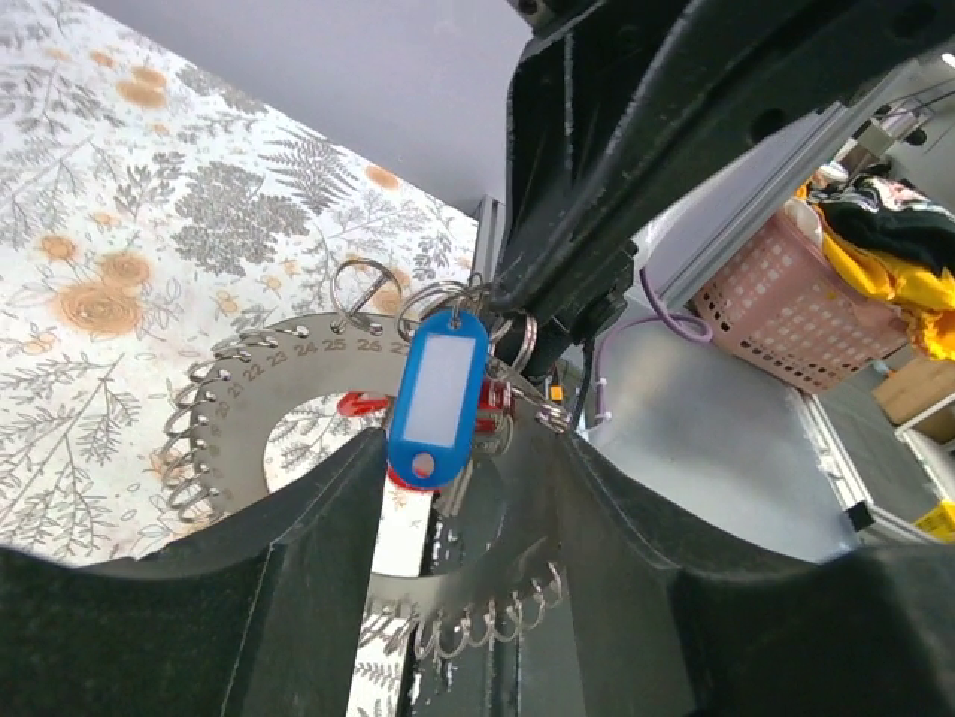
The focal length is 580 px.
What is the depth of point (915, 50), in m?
0.126
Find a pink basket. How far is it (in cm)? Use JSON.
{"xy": [778, 306], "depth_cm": 74.8}
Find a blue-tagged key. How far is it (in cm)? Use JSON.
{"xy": [439, 395], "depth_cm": 15.2}
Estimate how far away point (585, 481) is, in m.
0.109
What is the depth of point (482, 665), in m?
0.323
